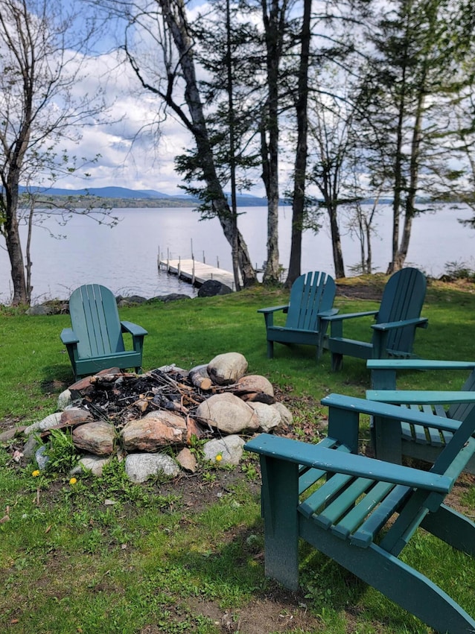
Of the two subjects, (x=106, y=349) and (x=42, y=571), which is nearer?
(x=42, y=571)

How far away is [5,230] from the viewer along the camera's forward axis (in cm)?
1105

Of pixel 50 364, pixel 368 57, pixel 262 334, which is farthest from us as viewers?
pixel 368 57

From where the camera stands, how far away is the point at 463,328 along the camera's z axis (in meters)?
6.71

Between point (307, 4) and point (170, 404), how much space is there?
31.7ft

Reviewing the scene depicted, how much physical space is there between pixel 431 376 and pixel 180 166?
736 cm

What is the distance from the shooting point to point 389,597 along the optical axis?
1587 millimetres

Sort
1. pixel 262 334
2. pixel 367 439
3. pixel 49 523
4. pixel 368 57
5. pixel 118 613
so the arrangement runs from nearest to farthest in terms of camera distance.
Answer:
pixel 118 613 < pixel 49 523 < pixel 367 439 < pixel 262 334 < pixel 368 57

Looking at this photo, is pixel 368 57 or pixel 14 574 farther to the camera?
pixel 368 57

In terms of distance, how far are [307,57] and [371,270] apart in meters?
7.42

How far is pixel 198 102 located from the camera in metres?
10.9

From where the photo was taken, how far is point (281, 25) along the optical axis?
387 inches

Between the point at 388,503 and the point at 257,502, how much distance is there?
0.92 metres

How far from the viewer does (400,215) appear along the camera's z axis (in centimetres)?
1259

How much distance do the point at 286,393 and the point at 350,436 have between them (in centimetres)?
203

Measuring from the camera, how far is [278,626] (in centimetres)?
168

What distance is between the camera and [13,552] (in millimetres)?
2182

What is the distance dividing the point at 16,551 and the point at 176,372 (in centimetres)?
204

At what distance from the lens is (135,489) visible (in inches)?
103

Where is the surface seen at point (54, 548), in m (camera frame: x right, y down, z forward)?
(-0.87, 1.10, 2.20)

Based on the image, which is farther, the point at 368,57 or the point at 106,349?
the point at 368,57

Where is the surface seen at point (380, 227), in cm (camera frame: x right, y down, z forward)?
(520, -326, 1691)

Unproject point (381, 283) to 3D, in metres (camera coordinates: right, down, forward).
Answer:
(3.32, -0.77, 10.68)
